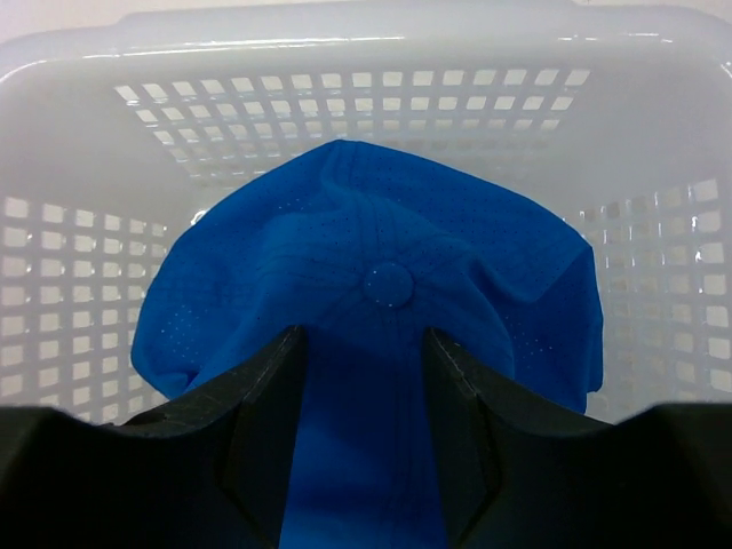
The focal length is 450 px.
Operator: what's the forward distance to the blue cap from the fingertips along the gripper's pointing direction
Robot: I'd say 0.8 inches.
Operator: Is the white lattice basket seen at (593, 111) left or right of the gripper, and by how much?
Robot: Around 3.4 inches to the right.
